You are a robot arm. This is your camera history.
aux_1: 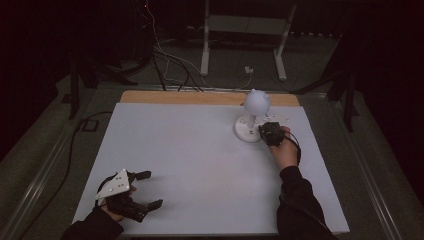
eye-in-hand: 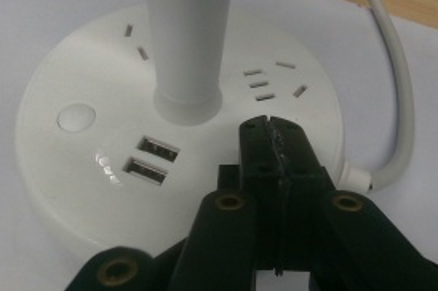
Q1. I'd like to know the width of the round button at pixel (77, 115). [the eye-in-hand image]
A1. roughly 1.2 cm

